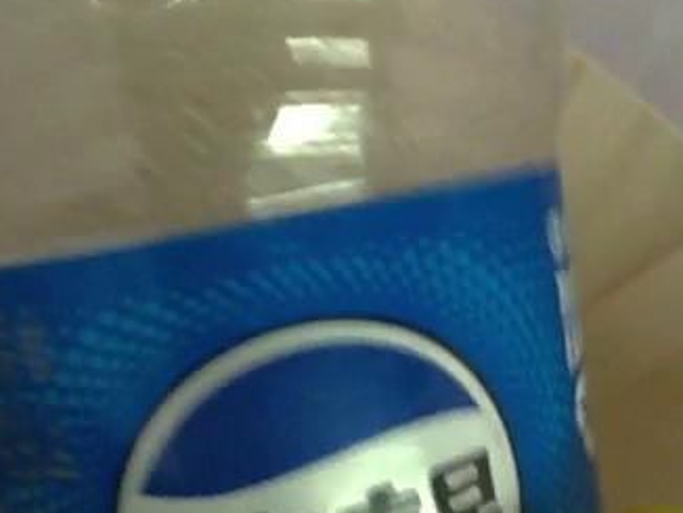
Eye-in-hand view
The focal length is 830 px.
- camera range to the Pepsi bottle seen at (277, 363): 5.7cm
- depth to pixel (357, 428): 5.8cm
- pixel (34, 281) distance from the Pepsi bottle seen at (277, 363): 1.8cm
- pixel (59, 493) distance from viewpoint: 5.9cm
